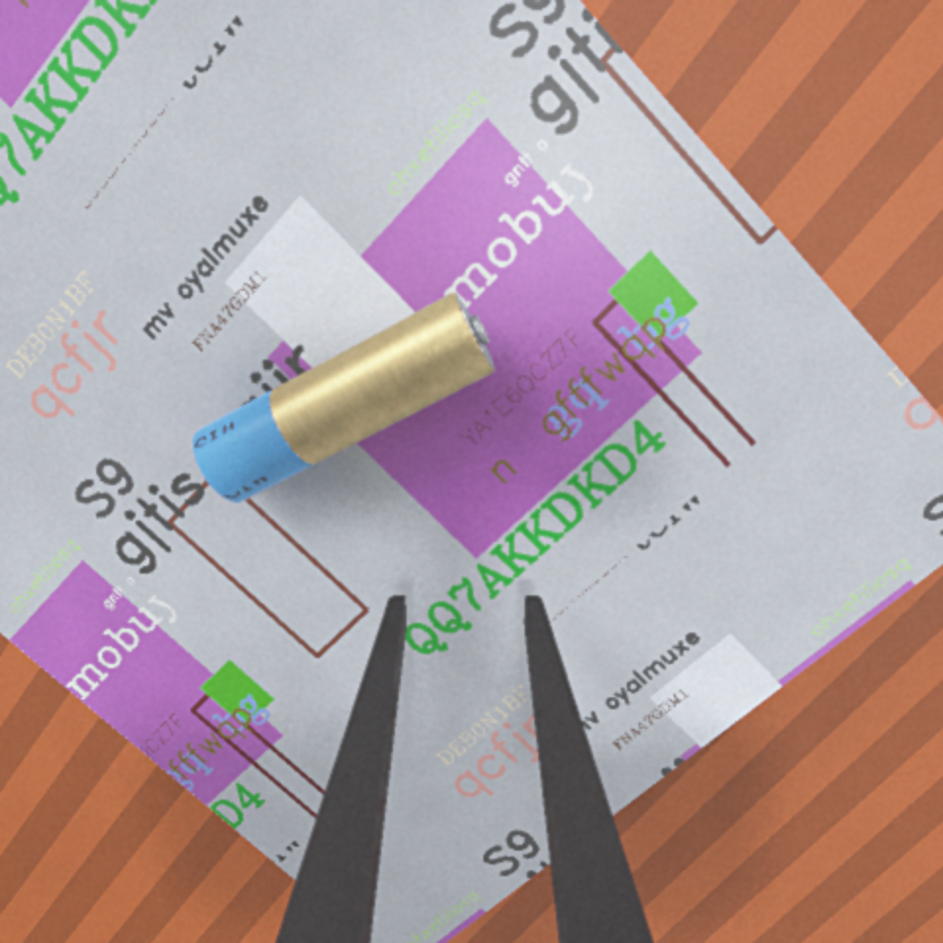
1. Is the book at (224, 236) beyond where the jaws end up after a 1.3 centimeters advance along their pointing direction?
Yes
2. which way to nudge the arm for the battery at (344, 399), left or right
left
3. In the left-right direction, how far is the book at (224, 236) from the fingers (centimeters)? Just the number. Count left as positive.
4.0
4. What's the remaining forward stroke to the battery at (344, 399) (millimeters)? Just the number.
8
